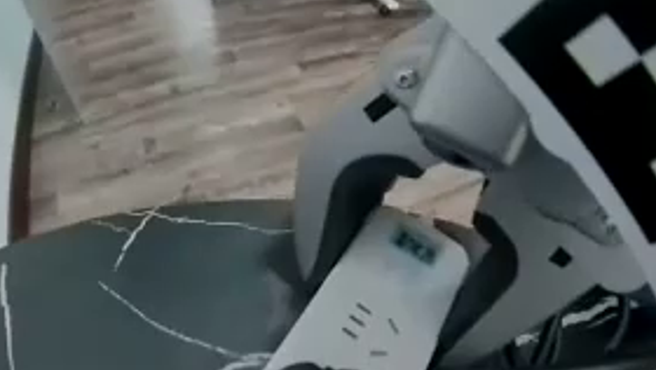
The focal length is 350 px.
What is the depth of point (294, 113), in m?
1.303
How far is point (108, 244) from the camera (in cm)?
18.6
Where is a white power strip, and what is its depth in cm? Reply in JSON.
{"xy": [376, 319], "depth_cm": 14.6}
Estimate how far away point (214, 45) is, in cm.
148.8
